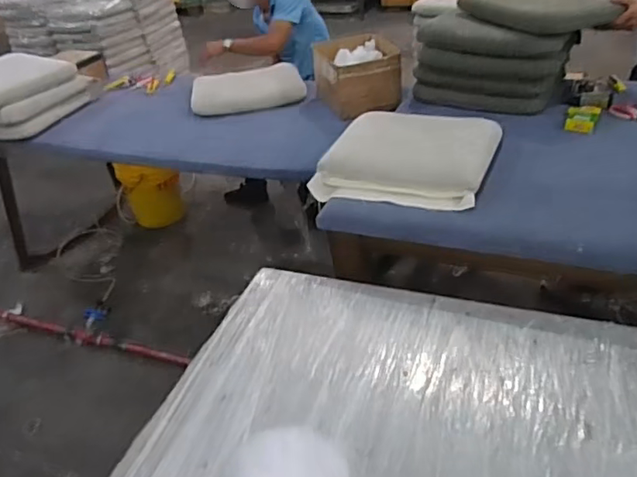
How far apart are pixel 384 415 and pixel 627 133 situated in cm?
112.4

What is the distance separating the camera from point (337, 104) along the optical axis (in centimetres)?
205.7

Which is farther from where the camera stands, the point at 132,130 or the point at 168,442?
the point at 132,130

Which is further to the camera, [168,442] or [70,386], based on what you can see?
[70,386]

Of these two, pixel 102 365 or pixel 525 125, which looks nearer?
pixel 525 125

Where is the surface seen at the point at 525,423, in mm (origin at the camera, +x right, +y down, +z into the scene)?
(380, 341, 1056)

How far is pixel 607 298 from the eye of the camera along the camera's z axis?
2114mm

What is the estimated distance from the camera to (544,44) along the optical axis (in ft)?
5.658

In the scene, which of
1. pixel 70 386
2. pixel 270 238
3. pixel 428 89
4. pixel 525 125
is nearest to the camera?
pixel 525 125

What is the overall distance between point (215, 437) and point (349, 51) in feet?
4.662

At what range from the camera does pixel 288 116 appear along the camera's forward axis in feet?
6.873

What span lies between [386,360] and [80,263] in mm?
1984

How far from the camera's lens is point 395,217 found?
1.455 m

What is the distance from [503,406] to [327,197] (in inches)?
27.58

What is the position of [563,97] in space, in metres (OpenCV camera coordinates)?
(0.818, -0.472, 1.911)

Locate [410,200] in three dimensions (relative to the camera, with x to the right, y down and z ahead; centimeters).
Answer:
(23.5, -9.6, 146.6)

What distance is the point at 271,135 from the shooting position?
1.977m

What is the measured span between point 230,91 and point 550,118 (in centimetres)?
112.7

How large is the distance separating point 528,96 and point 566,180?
40.8 cm

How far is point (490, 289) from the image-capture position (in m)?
2.240

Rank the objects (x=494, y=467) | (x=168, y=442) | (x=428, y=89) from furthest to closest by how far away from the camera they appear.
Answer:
(x=428, y=89) → (x=168, y=442) → (x=494, y=467)

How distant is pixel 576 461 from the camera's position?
98.0cm

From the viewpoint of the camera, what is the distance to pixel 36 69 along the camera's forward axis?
88.32 inches
